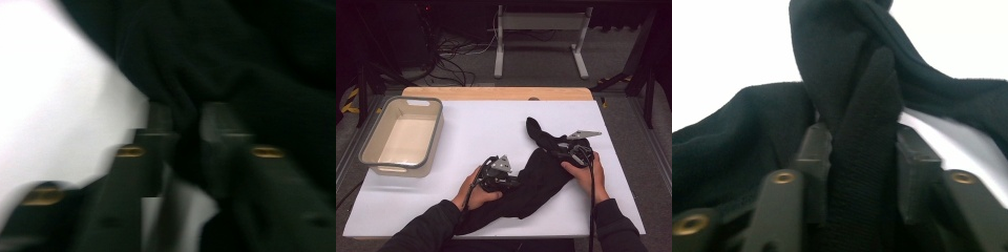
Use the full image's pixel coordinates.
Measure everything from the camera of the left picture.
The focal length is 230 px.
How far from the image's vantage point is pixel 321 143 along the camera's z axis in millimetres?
114

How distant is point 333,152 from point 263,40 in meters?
0.08

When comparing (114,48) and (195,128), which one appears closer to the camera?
(195,128)

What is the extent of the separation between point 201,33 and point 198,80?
0.04m

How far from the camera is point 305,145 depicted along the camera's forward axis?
0.387ft

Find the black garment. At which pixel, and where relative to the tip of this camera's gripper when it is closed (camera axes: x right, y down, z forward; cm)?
[263,68], offset (4.7, -3.6, 2.4)

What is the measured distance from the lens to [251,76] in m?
0.13

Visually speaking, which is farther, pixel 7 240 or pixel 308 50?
pixel 308 50

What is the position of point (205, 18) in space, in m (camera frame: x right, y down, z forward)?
(0.023, -0.066, 0.139)

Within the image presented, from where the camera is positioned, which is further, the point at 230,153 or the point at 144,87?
the point at 144,87

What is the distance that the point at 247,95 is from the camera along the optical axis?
5.10 inches

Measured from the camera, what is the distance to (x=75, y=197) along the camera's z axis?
0.199 ft

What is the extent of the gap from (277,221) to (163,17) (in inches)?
4.76

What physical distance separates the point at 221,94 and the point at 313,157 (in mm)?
57

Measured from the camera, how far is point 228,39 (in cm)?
13.9

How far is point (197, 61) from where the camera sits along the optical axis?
130 mm

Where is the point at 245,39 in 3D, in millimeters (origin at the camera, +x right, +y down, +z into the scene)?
(48, -54, 141)

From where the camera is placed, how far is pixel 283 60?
0.14 metres
